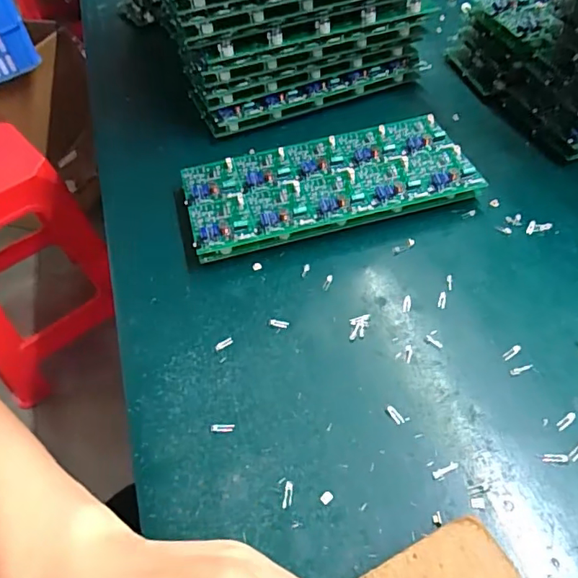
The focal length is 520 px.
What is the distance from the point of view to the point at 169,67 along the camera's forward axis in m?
0.749

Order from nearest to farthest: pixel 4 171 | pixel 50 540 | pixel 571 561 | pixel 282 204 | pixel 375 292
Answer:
pixel 50 540
pixel 571 561
pixel 375 292
pixel 282 204
pixel 4 171

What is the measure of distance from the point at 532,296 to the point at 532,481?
0.130 m

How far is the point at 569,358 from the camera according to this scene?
0.315 metres

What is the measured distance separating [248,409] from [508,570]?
0.154m

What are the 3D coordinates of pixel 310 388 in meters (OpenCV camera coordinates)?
(0.013, 0.061, 0.317)

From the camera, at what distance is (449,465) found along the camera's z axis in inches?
10.94

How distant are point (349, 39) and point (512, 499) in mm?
416

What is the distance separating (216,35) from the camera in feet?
1.487

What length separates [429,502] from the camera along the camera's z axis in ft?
0.875

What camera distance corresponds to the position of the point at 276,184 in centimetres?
42.2

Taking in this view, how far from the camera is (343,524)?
0.263m

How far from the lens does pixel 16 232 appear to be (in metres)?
1.640

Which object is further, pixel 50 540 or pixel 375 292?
pixel 375 292

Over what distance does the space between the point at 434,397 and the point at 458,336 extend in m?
0.048

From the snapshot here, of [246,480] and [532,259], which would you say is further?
[532,259]

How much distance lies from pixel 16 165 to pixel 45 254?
0.572m

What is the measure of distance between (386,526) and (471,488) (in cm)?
4.9

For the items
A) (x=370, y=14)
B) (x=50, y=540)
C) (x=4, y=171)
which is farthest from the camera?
(x=4, y=171)

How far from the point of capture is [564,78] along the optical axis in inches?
17.25

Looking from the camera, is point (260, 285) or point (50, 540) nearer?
point (50, 540)

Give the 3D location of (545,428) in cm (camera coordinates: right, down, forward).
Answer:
(14.1, 7.7, 28.7)

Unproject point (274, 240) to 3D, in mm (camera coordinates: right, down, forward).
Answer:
(-11, -37, 396)
